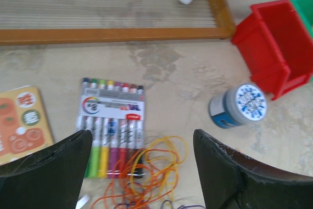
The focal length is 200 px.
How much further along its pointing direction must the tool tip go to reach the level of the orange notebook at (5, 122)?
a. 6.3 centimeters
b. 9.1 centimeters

a

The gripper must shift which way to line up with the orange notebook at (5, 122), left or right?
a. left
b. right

a

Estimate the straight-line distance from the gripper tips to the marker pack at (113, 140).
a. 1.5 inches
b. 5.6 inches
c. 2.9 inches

b

